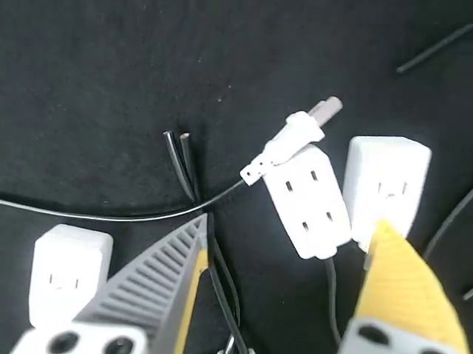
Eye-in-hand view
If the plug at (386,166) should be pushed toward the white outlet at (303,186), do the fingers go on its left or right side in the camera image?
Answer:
Right
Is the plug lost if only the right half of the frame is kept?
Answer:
No
